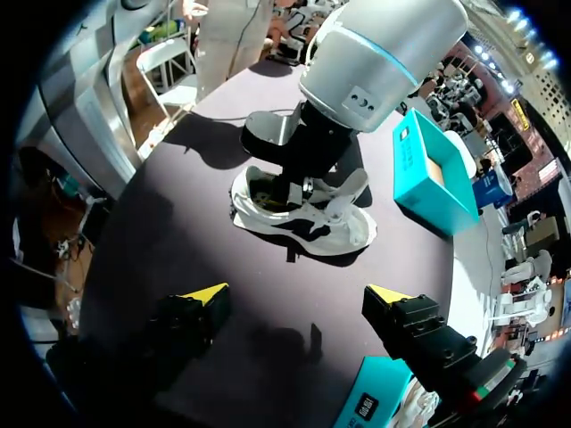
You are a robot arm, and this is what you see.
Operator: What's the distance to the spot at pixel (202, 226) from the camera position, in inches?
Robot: Somewhere near 12.8 inches.
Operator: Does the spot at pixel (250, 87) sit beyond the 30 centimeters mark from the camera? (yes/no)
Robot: Yes.
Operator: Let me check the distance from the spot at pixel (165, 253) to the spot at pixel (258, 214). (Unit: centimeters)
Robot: Looks like 20.1 centimeters.
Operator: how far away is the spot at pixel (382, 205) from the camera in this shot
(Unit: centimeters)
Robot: Its depth is about 46.3 centimeters.
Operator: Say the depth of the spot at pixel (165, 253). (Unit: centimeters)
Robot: That's 28.6 centimeters.
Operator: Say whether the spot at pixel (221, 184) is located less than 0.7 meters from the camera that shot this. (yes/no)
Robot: Yes.
